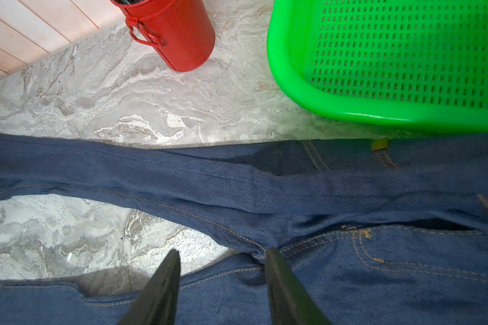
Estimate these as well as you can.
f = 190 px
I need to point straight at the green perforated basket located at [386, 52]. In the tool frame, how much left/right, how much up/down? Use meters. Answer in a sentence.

The in-plane displacement from the gripper axis to the green perforated basket located at [386, 52] amounts to 0.190 m to the right and 0.083 m up.

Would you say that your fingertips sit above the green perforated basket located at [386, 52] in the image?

No.

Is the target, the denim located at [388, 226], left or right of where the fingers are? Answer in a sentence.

To center on the denim located at [388, 226], the arm must translate right.

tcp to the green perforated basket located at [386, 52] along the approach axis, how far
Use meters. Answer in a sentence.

Projected onto the approach axis, the distance from the fingertips to the green perforated basket located at [386, 52] comes to 0.192 m.

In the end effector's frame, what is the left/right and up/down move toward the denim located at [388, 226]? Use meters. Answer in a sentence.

The sideways and vertical offset from the gripper's axis to the denim located at [388, 226] is 0.156 m to the right and 0.055 m down.

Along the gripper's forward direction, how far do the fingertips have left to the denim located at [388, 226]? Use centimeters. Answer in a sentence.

Depth-wise, along the approach, the denim located at [388, 226] lies in front of the fingers by 7.4 cm.

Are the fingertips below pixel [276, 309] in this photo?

No.

